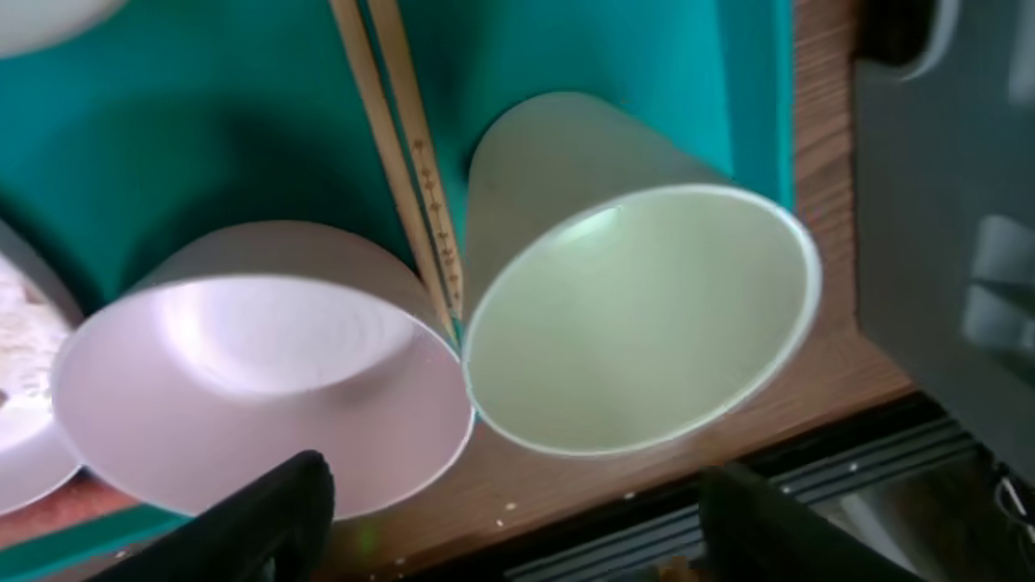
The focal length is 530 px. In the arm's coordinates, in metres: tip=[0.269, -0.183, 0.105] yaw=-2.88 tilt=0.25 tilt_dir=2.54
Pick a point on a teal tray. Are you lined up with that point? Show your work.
Teal tray: pixel (193, 112)
Where the gripper would land: (496, 381)
Error right in the picture ≈ -0.075 m
Error up in the picture ≈ 0.037 m
Picture right, in the arm's axes = (cos(yaw), sin(yaw)) = (cos(-2.88), sin(-2.88)) = (-0.966, -0.259)
Picture up, in the arm's axes = (-sin(yaw), cos(yaw)) = (0.259, -0.966)
Move = error right × picture right + error up × picture up = -0.075 × (-0.966, -0.259) + 0.037 × (0.259, -0.966) = (0.082, -0.016) m
Goal = tip + move = (0.269, -0.183) + (0.082, -0.016) = (0.351, -0.199) m
Length of the move = √(0.082² + (-0.016)²) = 0.084 m
Lined up (within 0.02 m)? 0.084 ≥ 0.02, so no
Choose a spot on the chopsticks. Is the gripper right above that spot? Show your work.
Chopsticks: pixel (411, 178)
Where the gripper would land: (496, 381)
Error right in the picture ≈ -0.018 m
Error up in the picture ≈ 0.012 m
Picture right, in the arm's axes = (cos(yaw), sin(yaw)) = (cos(-2.88), sin(-2.88)) = (-0.966, -0.259)
Picture up, in the arm's axes = (-sin(yaw), cos(yaw)) = (0.259, -0.966)
Move = error right × picture right + error up × picture up = -0.018 × (-0.966, -0.259) + 0.012 × (0.259, -0.966) = (0.020, -0.007) m
Goal = tip + move = (0.269, -0.183) + (0.020, -0.007) = (0.289, -0.190) m
Length of the move = √(0.020² + (-0.007)²) = 0.021 m
Lined up (within 0.02 m)? 0.021 ≥ 0.02, so no
